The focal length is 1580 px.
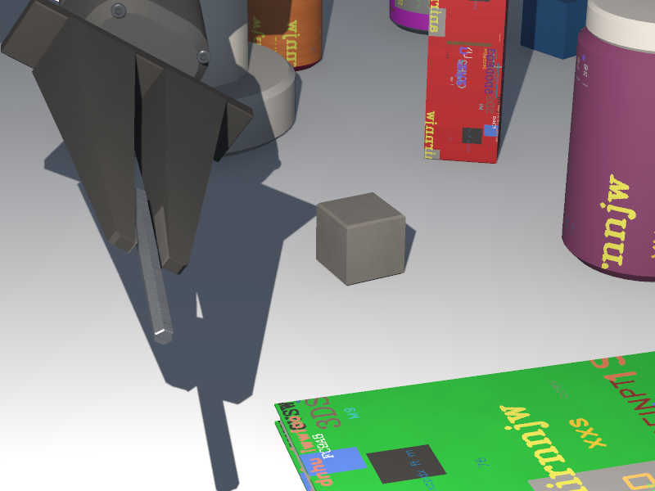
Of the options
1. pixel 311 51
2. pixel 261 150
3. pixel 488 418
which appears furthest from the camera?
pixel 311 51

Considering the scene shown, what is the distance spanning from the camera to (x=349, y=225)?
2.543 ft

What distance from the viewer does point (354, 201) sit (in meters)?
0.801

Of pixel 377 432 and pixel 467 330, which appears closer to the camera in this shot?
pixel 377 432

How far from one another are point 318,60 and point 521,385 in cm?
45.4

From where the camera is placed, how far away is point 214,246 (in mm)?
829

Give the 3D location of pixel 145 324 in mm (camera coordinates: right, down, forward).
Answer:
(-87, 38, 751)

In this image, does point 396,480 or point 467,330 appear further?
point 467,330

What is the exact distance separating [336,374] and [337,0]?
22.80 inches

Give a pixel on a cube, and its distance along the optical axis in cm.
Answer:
(360,238), 78.0 cm

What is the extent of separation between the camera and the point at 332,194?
0.892m

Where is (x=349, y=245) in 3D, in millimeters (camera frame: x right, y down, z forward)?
(11, 0, 778)

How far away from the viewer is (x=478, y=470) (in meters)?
0.624

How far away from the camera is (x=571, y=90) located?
1051 millimetres

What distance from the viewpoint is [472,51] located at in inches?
35.70

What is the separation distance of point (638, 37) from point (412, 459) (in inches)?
9.58

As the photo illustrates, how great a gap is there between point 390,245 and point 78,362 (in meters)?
0.170

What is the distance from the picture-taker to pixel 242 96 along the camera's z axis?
934mm
